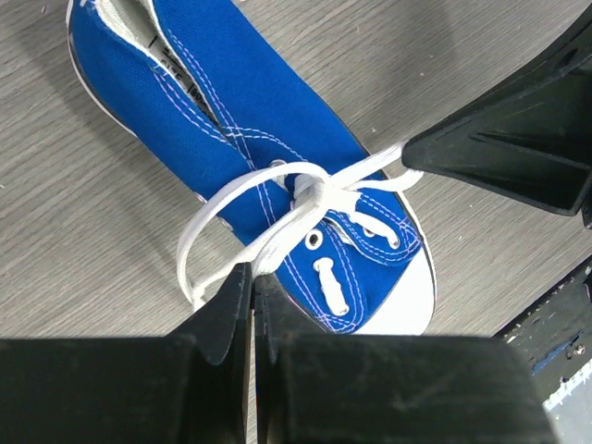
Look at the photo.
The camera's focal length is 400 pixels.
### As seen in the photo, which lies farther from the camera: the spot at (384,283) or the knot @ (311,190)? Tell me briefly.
The spot at (384,283) is more distant.

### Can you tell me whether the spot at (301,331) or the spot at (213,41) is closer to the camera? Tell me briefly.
Pretty sure it's the spot at (301,331).

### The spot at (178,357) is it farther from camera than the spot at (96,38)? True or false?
False

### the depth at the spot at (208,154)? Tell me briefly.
I'd say 14.7 centimetres.

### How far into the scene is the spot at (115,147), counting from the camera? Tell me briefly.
Estimated at 18.2 centimetres.

